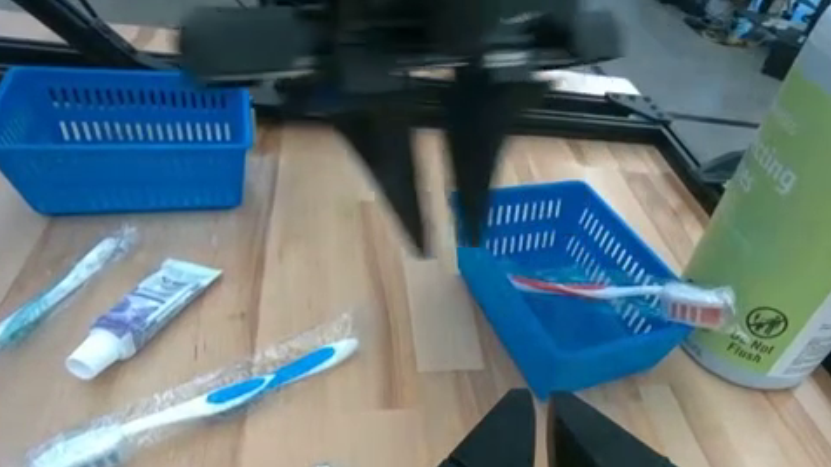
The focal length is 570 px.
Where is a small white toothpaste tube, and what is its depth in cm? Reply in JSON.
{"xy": [122, 330], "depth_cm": 29.6}
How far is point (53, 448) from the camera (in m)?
0.248
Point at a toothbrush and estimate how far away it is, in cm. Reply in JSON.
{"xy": [87, 452], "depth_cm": 24.9}
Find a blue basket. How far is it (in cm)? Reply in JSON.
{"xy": [607, 352], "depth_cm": 30.0}
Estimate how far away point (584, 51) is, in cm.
24.0
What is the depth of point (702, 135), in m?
2.793
